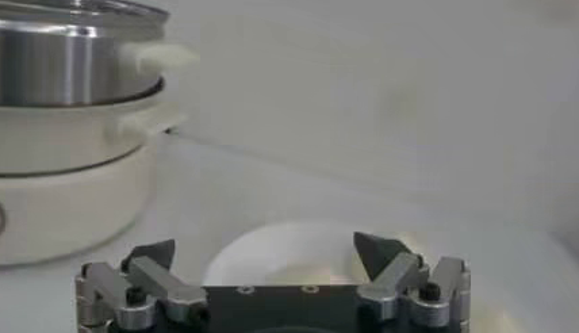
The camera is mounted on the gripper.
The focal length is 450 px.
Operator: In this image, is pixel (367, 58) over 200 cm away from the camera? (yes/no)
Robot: no
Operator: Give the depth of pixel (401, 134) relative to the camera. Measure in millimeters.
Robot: Approximately 667 mm.
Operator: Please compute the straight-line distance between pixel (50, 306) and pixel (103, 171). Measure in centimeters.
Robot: roughly 11.5 cm
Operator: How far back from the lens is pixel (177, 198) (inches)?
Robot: 21.8 in.
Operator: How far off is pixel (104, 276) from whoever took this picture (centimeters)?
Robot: The camera is 16.3 cm from pixel (104, 276).
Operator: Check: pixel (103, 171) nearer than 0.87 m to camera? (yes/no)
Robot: yes
